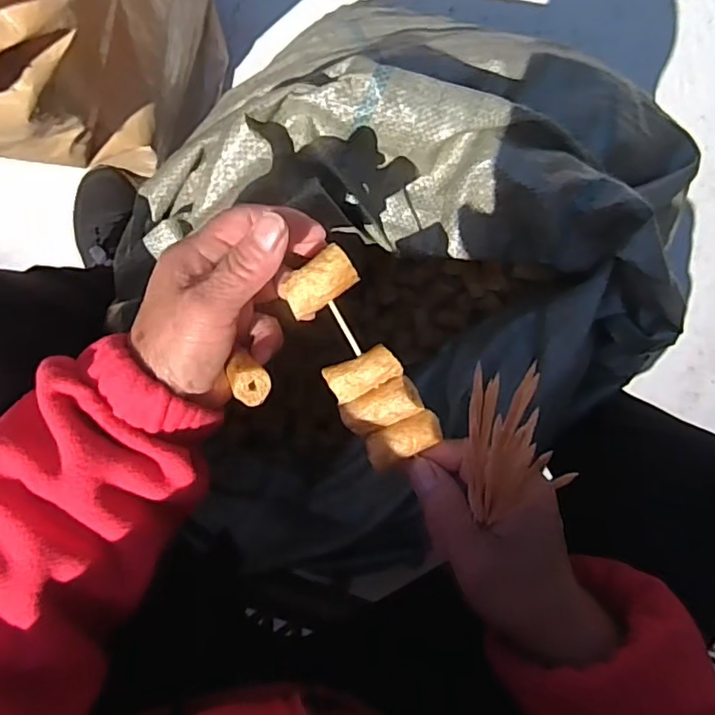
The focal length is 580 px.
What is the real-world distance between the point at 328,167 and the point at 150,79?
0.960 ft

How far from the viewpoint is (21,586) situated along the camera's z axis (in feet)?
0.83

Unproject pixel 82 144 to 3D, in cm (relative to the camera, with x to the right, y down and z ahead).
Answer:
(-24.9, -19.3, 52.6)

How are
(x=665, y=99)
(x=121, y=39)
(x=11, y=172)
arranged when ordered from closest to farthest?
(x=121, y=39) < (x=11, y=172) < (x=665, y=99)

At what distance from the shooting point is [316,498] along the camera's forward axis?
47.0cm

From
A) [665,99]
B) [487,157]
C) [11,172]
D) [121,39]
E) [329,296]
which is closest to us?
[329,296]

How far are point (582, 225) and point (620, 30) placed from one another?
565 millimetres

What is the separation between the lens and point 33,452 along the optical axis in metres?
0.26

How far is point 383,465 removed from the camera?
12.13 inches

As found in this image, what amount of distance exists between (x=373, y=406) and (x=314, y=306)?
6.1cm

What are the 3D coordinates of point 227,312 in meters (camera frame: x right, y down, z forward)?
(-0.061, -0.021, 0.273)

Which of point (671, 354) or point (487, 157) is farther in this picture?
point (671, 354)

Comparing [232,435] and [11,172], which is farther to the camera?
[11,172]

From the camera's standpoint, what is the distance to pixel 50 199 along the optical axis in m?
0.73

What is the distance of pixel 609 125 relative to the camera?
46.5 centimetres

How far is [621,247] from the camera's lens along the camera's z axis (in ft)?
1.33

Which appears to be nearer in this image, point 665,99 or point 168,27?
point 168,27

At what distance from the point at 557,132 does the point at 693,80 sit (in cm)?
56.3

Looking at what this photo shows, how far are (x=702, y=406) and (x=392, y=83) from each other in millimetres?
723

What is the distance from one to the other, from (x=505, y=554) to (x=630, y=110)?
15.70 inches

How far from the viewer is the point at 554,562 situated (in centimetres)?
29.4

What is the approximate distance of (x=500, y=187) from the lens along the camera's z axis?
1.327 ft

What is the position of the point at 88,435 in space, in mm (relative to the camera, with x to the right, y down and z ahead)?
(-123, 35, 264)
